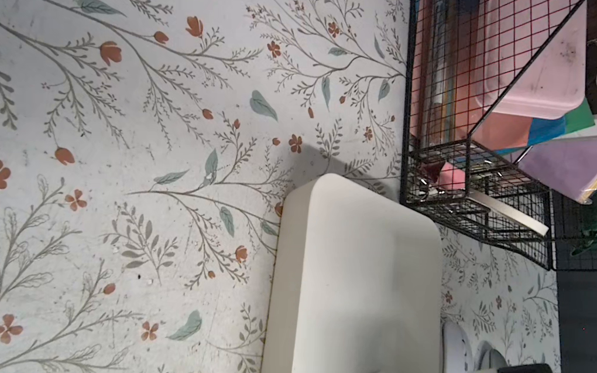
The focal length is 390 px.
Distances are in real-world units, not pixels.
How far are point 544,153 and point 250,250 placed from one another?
1.178 feet

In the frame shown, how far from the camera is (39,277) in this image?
206mm

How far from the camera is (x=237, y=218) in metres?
0.308

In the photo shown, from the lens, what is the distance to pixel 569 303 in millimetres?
788

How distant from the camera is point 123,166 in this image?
0.817 ft

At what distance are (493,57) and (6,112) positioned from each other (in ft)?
1.425

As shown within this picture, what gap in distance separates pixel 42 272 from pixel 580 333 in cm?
86.0

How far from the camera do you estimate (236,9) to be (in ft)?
1.098

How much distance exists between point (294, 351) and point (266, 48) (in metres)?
0.237

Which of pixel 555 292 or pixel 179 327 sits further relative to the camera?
pixel 555 292

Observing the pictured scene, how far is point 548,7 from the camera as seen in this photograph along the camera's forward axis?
425mm

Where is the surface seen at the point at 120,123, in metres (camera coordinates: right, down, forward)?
(-0.122, -0.040, 0.251)

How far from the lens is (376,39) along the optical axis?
471mm

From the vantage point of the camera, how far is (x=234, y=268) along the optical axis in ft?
0.984

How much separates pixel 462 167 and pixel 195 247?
310mm

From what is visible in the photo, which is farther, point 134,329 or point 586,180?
point 586,180

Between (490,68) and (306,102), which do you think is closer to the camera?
(306,102)

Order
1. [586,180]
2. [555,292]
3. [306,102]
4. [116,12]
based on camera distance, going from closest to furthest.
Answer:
[116,12] < [306,102] < [586,180] < [555,292]

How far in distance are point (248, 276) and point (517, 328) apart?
484mm

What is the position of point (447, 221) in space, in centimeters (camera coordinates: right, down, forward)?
(17.3, 4.0, 51.4)

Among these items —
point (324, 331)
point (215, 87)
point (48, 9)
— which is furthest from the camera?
point (324, 331)

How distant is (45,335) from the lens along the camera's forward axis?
8.06 inches

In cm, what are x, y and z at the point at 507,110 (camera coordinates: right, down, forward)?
(20.3, -7.0, 43.7)
